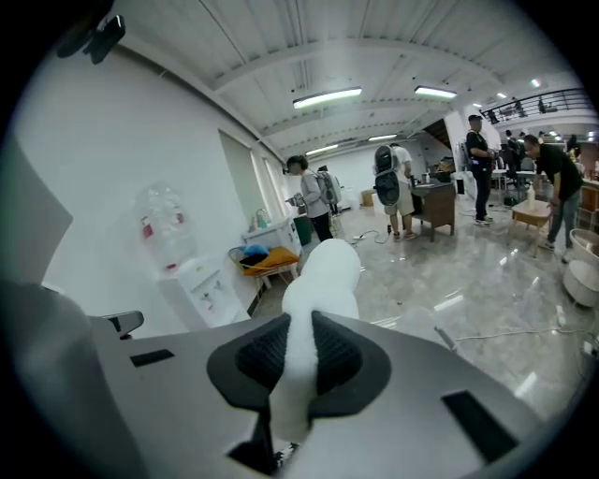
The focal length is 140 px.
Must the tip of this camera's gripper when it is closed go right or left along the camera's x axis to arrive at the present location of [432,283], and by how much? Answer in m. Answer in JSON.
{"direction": "right", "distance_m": 1.225}

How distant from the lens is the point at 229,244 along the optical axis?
143.3 centimetres

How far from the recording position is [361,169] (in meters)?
5.15

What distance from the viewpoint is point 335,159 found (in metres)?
5.13

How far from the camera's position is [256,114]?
7.375 ft

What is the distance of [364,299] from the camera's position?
122.3 centimetres

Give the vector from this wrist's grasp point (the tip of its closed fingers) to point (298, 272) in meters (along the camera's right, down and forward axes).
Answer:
(-0.088, 0.428, 2.048)

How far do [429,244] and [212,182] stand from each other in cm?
287.7

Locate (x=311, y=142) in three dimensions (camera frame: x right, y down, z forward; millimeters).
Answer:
(247, -3549, 4510)

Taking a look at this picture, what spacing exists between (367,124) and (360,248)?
4624mm

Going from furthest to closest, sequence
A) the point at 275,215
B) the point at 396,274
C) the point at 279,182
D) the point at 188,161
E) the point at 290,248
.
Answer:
the point at 279,182 > the point at 275,215 > the point at 290,248 > the point at 396,274 > the point at 188,161

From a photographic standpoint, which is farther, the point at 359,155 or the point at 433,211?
the point at 359,155

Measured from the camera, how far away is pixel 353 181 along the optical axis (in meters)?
5.35

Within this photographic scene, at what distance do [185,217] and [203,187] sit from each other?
0.70 meters

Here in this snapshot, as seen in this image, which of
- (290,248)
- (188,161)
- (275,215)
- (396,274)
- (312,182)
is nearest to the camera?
(188,161)

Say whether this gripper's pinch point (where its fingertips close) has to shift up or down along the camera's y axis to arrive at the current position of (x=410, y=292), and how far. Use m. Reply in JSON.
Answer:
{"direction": "down", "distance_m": 0.414}

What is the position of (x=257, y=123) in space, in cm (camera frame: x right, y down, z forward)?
(-103.9, -265.5, 256.3)

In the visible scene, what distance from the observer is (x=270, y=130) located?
2.96 meters

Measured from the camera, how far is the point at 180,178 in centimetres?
90.7

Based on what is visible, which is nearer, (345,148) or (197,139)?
(197,139)

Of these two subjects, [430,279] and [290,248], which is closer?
[430,279]

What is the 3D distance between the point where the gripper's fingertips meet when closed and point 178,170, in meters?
1.46

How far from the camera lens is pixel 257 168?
10.547 feet

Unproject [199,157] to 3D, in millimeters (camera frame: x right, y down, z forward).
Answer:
(-1087, -874, 1159)

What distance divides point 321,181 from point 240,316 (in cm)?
165.3

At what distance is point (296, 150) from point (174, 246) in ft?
17.25

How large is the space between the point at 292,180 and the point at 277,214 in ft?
7.50
